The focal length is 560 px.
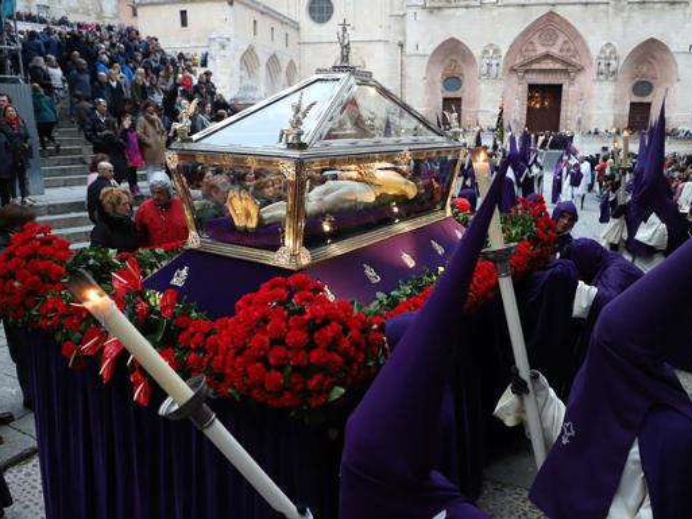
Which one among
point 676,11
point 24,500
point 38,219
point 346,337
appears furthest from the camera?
point 676,11

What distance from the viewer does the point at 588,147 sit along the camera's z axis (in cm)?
2915

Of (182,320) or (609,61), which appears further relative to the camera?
(609,61)

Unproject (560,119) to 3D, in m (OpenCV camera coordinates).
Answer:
(13.38, -8.75, 34.15)

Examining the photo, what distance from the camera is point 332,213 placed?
3166 millimetres

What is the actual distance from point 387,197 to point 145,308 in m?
1.75

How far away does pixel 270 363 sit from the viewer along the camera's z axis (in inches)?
83.7

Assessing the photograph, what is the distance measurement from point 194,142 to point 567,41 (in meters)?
34.8

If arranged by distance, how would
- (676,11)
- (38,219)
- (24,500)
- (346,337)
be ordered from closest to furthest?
1. (346,337)
2. (24,500)
3. (38,219)
4. (676,11)

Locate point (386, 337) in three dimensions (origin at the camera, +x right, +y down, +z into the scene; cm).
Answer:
(18, 34, 241)

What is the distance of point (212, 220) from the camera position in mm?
3283

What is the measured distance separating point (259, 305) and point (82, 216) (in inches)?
297

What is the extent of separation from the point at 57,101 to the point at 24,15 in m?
16.3

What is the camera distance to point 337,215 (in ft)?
10.5

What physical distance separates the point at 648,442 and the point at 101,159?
255 inches

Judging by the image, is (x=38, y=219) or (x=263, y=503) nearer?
(x=263, y=503)

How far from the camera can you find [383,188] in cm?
359

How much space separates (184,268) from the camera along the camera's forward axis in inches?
129

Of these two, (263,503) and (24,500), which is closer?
(263,503)

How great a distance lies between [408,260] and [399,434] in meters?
2.32

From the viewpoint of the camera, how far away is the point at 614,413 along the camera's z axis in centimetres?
168

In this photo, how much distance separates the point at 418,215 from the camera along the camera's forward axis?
13.4 ft

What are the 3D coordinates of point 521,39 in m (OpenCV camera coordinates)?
(10.58, -13.26, 33.14)
